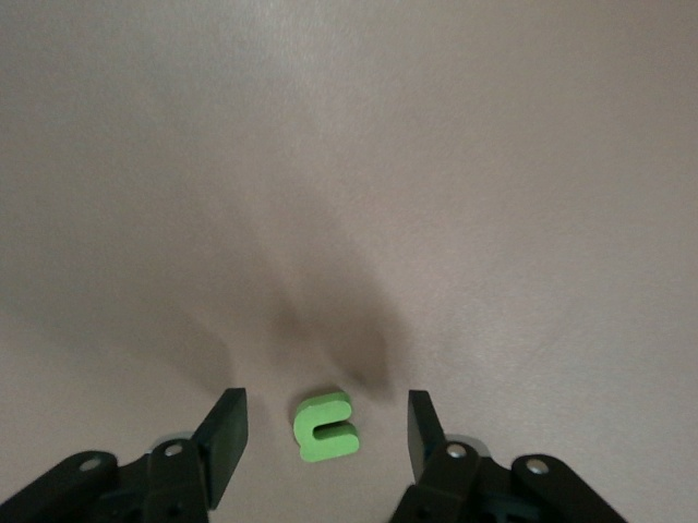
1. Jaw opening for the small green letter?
About 0.8in.
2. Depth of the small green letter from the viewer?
About 6.6in.
